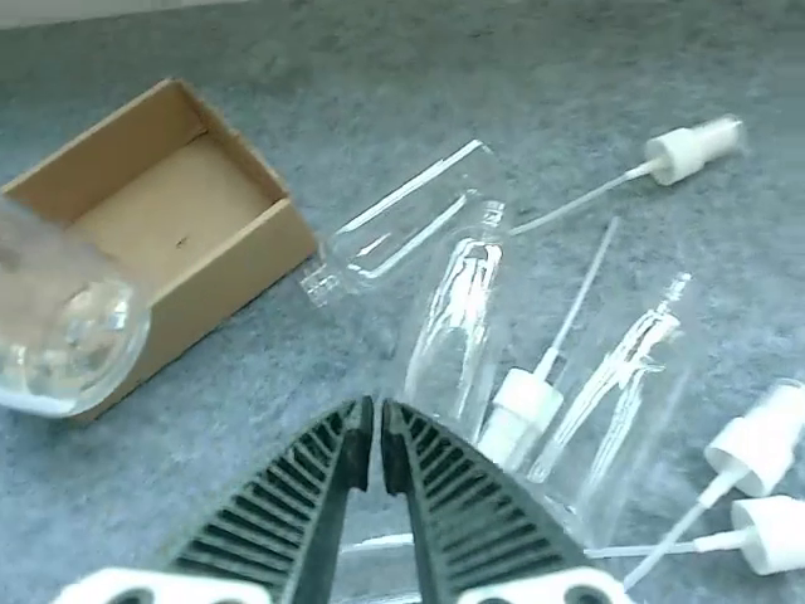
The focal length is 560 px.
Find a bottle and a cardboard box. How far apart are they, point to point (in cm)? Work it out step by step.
Bottle: pixel (448, 352), depth ≈ 26.0 cm
Cardboard box: pixel (160, 183), depth ≈ 36.2 cm
Gap across the image ≈ 20.4 cm
Depth gap = 36.2 - 26.0 = 10.2 cm
Straight-line distance = sqrt(gap across the image^2 + depth gap^2) = sqrt(20.4^2 + 10.2^2) = 22.8 cm
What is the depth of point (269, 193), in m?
0.322
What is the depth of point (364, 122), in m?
0.352
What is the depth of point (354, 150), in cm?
34.2
